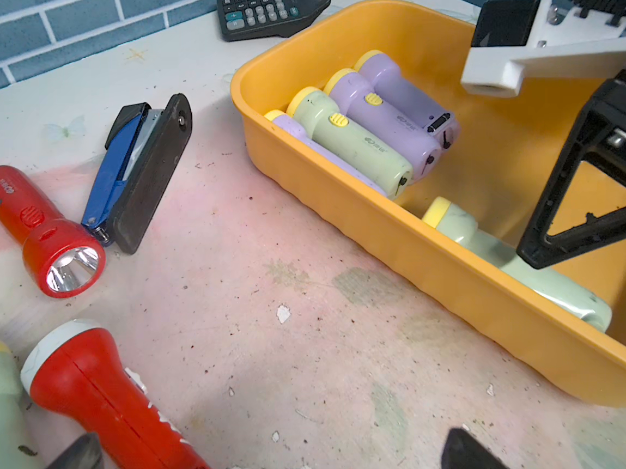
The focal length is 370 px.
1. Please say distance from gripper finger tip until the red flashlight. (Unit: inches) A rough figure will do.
~5 in
